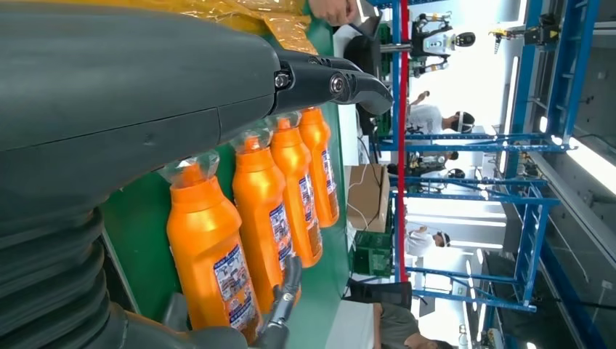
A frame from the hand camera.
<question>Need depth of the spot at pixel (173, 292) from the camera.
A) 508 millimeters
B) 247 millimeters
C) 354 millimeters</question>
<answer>C</answer>
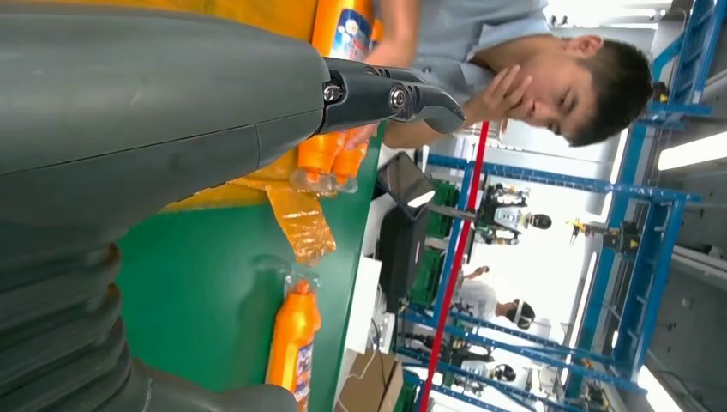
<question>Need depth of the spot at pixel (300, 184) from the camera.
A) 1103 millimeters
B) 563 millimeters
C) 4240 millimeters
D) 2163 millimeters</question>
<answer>B</answer>
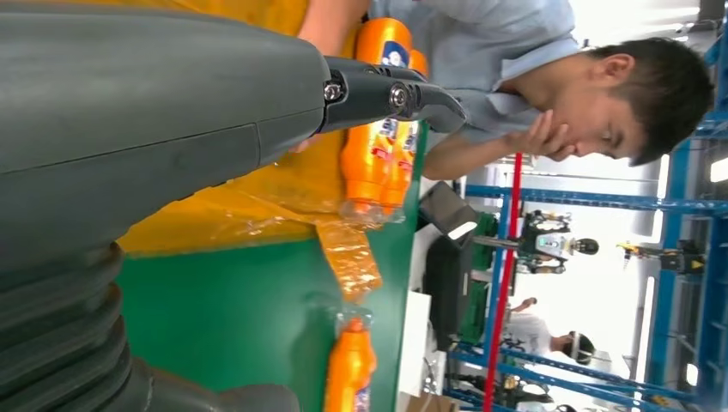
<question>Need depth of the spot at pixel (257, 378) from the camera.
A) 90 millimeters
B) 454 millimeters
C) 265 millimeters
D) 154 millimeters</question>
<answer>B</answer>
